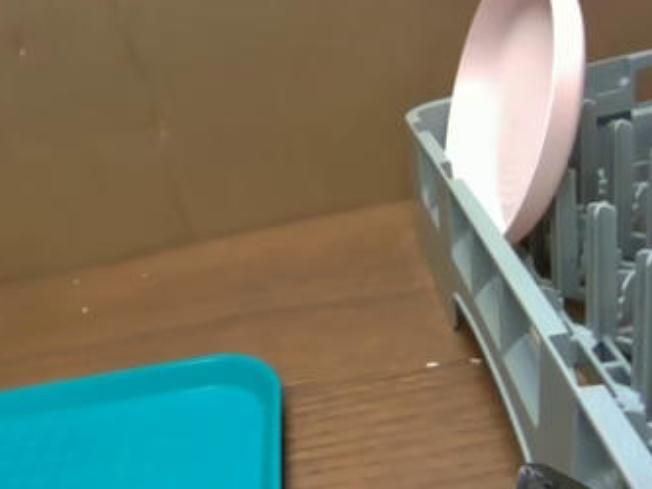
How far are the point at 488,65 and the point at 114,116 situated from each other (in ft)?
1.06

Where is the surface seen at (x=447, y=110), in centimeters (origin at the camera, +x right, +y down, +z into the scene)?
(9.1, -10.5, 52.8)

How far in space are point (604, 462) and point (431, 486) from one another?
12.9cm

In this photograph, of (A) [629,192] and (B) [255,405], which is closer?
(B) [255,405]

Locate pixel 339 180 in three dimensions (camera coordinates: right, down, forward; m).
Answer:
(0.010, -0.060, 0.620)

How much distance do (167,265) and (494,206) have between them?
313 mm

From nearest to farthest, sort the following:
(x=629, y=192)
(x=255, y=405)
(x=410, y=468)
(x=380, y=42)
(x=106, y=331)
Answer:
(x=410, y=468), (x=255, y=405), (x=629, y=192), (x=106, y=331), (x=380, y=42)

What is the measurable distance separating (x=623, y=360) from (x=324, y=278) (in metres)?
0.23

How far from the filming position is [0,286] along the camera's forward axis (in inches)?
25.26

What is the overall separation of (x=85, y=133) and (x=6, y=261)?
0.584ft

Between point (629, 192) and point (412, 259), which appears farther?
point (412, 259)

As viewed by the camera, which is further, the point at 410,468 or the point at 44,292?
the point at 44,292

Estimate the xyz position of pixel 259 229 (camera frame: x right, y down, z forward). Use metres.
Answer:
(-0.068, -0.015, 0.635)

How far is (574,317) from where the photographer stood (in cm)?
41.0

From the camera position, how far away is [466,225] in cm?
37.8

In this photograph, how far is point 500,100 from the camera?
480 mm

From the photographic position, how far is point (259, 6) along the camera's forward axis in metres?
0.55

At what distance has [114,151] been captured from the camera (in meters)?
0.59

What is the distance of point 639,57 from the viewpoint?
51.9 cm

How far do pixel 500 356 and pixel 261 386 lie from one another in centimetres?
14.7

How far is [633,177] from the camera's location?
0.44 m

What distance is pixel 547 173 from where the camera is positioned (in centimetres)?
36.3

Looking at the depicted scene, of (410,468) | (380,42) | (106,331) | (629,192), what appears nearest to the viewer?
(410,468)
